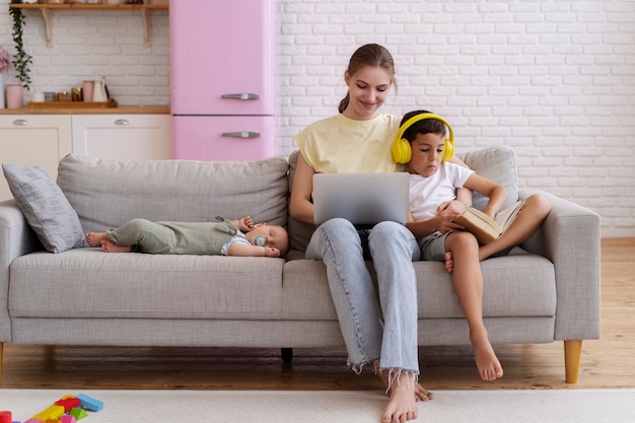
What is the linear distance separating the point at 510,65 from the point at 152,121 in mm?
2444

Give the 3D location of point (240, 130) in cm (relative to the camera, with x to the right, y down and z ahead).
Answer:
(-48, -51, 516)

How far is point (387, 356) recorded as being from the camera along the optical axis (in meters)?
2.41

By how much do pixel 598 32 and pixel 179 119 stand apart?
2900 millimetres

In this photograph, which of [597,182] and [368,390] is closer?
[368,390]

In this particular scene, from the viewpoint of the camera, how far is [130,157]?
5305mm

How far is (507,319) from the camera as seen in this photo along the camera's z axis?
105 inches

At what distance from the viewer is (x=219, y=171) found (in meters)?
3.31

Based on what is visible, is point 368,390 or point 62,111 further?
point 62,111

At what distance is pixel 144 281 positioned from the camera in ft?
8.81

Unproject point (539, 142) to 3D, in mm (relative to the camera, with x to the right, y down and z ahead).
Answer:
(1533, -477, 5691)

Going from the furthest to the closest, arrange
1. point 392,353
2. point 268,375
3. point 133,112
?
point 133,112 → point 268,375 → point 392,353

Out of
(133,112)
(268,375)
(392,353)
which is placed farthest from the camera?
(133,112)

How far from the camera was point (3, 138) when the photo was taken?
531 cm

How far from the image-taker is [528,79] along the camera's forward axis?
5648 millimetres

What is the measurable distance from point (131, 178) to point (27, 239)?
522 mm

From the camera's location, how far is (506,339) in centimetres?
267

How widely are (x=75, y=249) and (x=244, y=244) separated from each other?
25.4 inches

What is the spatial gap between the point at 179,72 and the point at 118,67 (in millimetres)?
803

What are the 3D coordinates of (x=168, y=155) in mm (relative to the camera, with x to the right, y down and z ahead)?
(-953, -358, 5277)

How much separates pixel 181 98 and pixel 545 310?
3127mm

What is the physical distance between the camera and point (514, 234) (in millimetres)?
2779

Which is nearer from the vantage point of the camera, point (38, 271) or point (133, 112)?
point (38, 271)
